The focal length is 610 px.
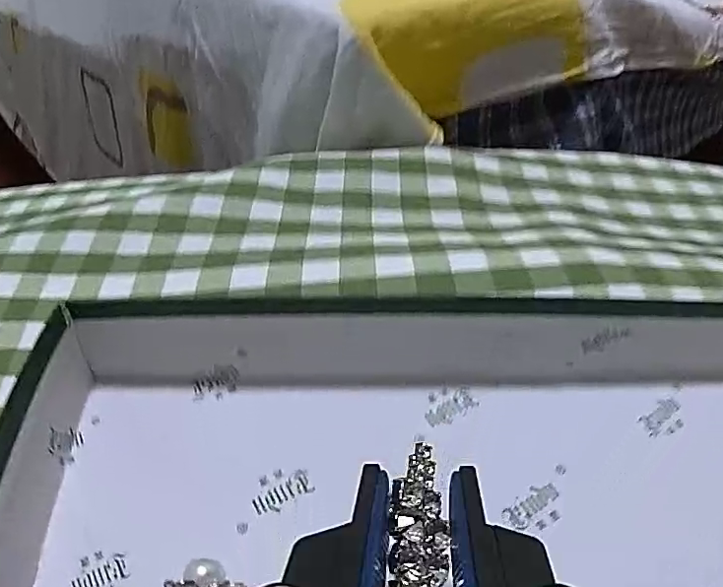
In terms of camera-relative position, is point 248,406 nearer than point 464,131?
Yes

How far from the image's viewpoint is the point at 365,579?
8.4 centimetres

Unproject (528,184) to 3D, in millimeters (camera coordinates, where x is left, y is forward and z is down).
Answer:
(-91, 323, -61)

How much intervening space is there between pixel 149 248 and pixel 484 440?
169 mm

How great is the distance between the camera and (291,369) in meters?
0.194

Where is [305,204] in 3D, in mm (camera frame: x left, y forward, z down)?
(28, 296, -44)

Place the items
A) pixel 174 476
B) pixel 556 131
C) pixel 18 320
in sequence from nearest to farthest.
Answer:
pixel 174 476
pixel 18 320
pixel 556 131

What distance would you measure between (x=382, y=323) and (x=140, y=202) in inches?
6.45

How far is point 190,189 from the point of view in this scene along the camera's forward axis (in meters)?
0.295

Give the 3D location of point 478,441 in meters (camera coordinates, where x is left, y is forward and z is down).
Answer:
(-0.035, 0.179, 0.045)

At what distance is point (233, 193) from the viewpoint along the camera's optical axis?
29.5 centimetres

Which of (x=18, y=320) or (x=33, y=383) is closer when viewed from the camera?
(x=33, y=383)

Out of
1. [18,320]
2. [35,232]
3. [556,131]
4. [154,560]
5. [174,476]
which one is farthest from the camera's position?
[556,131]

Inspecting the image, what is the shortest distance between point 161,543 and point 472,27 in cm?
33.8

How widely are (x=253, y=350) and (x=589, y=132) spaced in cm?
38.0

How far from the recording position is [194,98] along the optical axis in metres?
0.448

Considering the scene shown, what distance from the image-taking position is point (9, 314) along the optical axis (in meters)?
0.228

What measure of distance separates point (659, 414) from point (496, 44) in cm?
28.5

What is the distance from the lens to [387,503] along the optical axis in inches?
4.26

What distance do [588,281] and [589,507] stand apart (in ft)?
0.305

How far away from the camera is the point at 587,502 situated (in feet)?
0.529

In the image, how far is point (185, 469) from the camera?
17.3cm

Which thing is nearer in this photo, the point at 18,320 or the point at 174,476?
the point at 174,476
